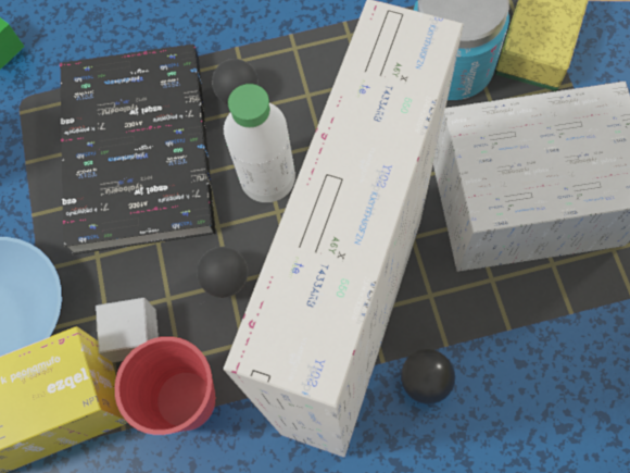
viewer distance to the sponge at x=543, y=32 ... 67.5 cm
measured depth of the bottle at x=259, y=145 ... 57.9 cm
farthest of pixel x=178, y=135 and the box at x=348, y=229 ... Pixel x=178, y=135
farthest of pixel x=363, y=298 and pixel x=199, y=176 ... Pixel x=199, y=176
